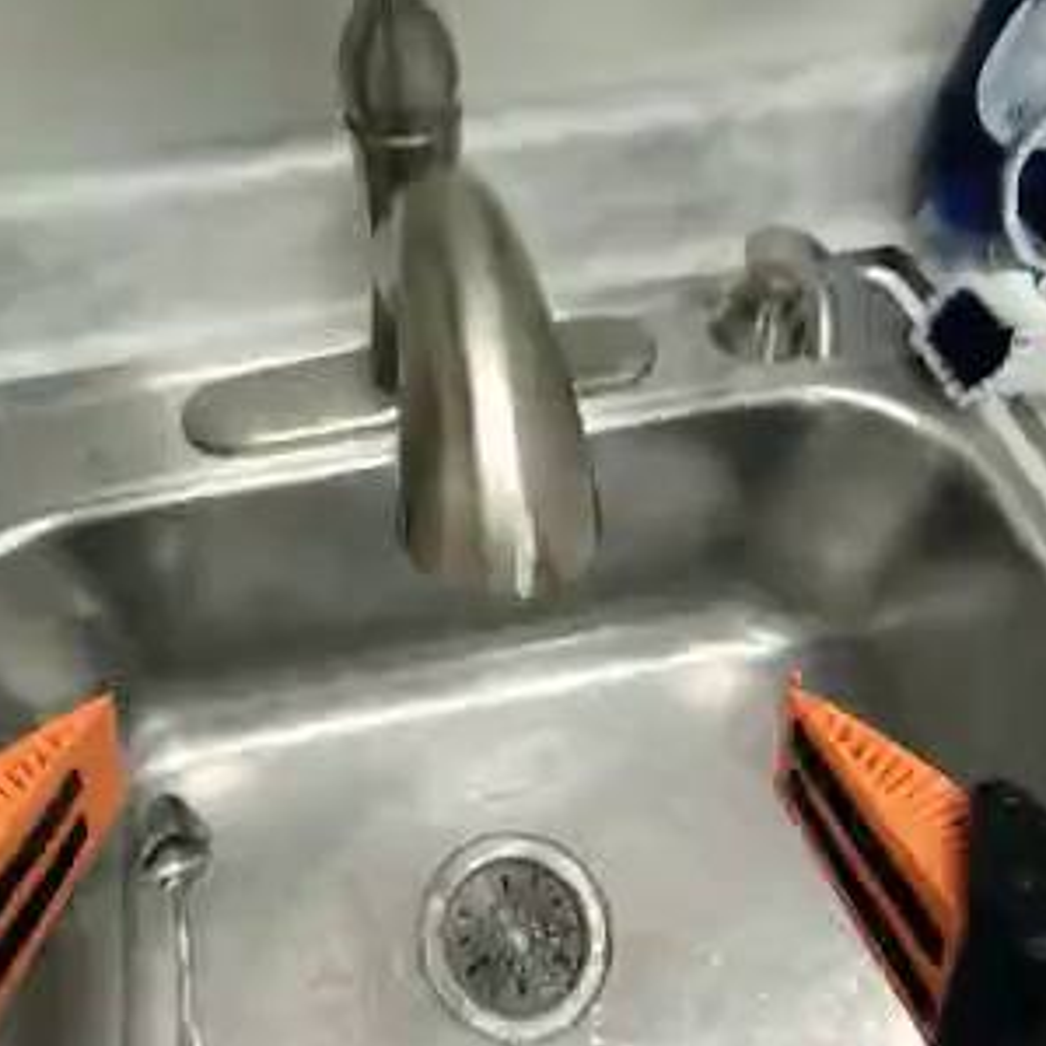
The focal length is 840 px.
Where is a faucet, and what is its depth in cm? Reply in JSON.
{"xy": [498, 488], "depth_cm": 19.4}
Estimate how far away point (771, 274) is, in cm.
44.2
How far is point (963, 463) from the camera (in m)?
0.432
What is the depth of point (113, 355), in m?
0.487
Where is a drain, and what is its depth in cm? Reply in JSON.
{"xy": [516, 907], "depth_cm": 47.8}
